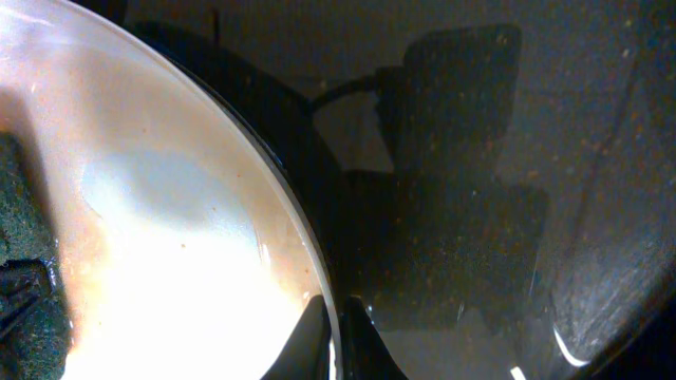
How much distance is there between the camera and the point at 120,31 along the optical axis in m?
0.097

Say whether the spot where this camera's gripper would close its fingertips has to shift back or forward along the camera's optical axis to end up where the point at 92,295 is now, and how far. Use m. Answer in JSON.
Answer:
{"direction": "forward", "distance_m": 0.032}

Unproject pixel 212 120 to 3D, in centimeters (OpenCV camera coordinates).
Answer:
(-3.5, -1.9, 9.7)

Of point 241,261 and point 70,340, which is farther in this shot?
point 70,340

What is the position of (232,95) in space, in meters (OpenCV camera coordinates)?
(-0.029, -0.026, 0.097)

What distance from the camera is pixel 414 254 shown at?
98 mm

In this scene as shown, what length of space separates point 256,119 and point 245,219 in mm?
30

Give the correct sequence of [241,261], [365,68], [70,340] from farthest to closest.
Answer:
1. [70,340]
2. [241,261]
3. [365,68]

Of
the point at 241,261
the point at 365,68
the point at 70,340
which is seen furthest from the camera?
the point at 70,340

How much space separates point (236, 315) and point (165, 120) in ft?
0.216

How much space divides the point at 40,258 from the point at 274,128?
0.341 ft

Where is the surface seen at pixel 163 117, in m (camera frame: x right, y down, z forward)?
(-0.051, -0.021, 0.101)

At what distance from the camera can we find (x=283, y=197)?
9.8 centimetres

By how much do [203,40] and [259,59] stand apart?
0.017m

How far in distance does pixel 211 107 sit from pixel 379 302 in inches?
2.98

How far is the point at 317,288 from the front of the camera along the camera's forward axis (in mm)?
103

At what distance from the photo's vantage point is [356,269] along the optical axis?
0.337 ft

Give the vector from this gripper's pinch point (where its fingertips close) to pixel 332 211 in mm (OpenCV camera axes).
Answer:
(-1, -28, 4)

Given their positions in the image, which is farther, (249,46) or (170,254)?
(170,254)

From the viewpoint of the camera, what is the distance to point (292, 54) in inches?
3.58

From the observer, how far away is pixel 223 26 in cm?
9.3

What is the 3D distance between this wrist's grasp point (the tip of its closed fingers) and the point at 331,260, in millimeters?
16

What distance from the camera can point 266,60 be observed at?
9.3 cm

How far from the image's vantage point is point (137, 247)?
0.116m

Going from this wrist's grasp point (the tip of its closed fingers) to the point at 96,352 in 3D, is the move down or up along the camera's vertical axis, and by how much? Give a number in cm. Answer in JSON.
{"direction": "down", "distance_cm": 2.9}

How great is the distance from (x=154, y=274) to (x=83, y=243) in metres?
0.029
